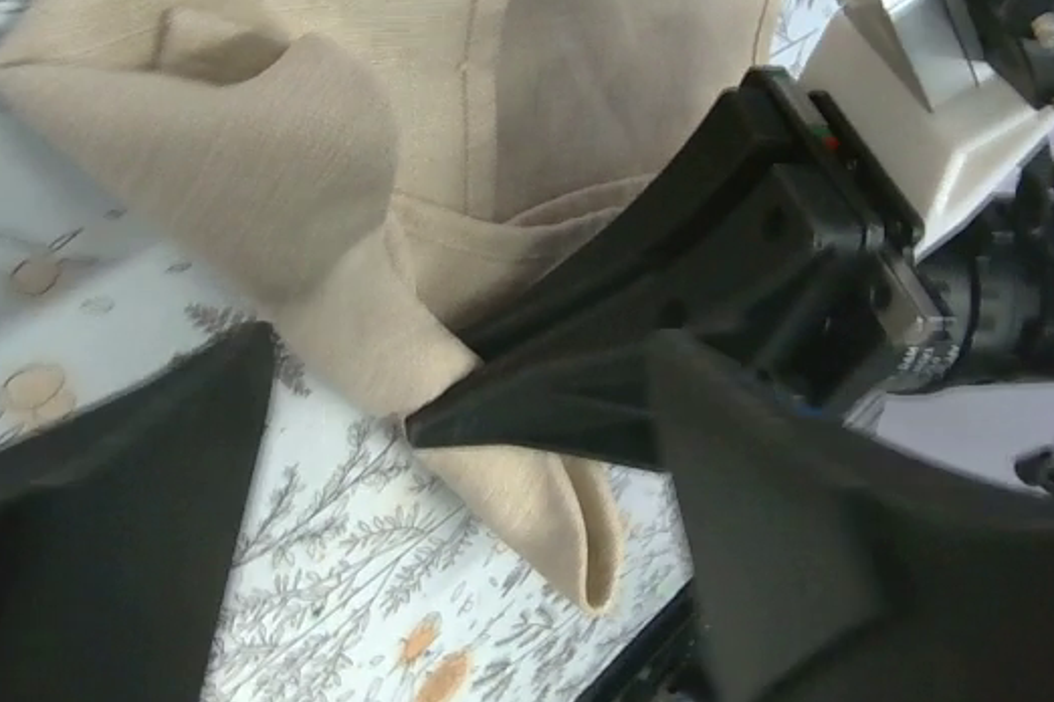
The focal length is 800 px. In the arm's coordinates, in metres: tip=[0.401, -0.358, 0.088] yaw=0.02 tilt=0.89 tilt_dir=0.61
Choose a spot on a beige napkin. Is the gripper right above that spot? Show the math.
Beige napkin: pixel (398, 15)
Where the gripper would land: (324, 274)
Offset right in the picture: about 0.037 m
Offset up in the picture: about 0.051 m
Picture right, in the arm's axes = (cos(yaw), sin(yaw)) = (cos(0.02), sin(0.02)) = (1.000, 0.020)
Picture up, in the arm's axes = (-sin(yaw), cos(yaw)) = (-0.020, 1.000)
Move = offset right * picture right + offset up * picture up = 0.037 * (1.000, 0.020) + 0.051 * (-0.020, 1.000) = (0.036, 0.052) m
Target = tip + move = (0.401, -0.358) + (0.036, 0.052) = (0.437, -0.306) m
Length of the move = sqrt(0.036^2 + 0.052^2) = 0.063 m
Lined up (within 0.02 m)? 0.063 >= 0.02, so no
